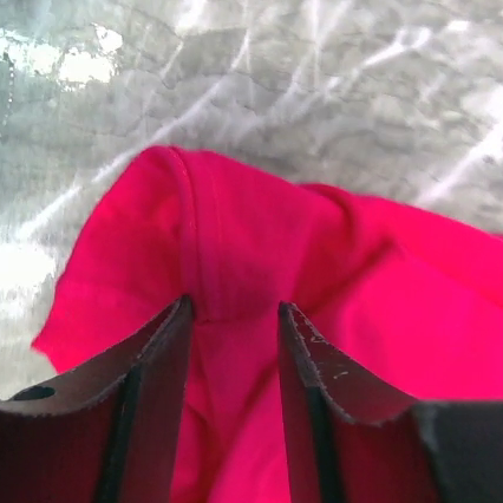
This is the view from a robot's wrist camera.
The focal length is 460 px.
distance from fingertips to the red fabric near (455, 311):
0.090 m
